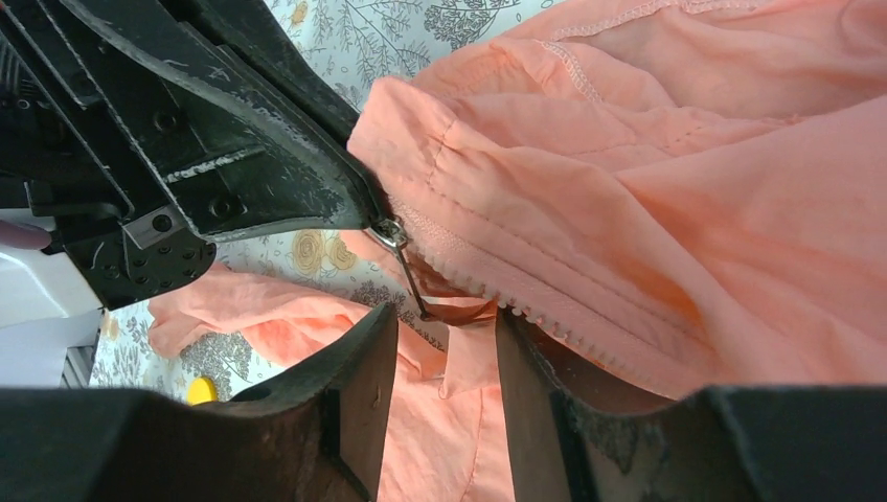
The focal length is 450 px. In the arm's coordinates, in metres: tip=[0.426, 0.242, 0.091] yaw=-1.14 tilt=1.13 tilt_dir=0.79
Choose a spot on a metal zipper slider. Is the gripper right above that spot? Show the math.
Metal zipper slider: pixel (389, 232)
Where the gripper would land: (547, 313)
Offset right in the image: about 0.010 m (as if seen from straight overhead; perspective puts the point's pixel left of the landing spot)
Offset up in the image: about 0.020 m
Image right, in the arm's axes = (cos(yaw), sin(yaw)) = (cos(-1.14), sin(-1.14)) = (0.418, -0.909)
Image up, in the arm's axes = (-sin(yaw), cos(yaw)) = (0.909, 0.418)
Move = offset right * image right + offset up * image up = 0.010 * (0.418, -0.909) + 0.020 * (0.909, 0.418) = (0.022, -0.001) m
Goal = tip + move = (0.426, 0.242) + (0.022, -0.001) = (0.448, 0.241) m
Distance to move = sqrt(0.022^2 + (-0.001)^2) = 0.022 m
Lined up (within 0.02 m)? 0.022 >= 0.02, so no
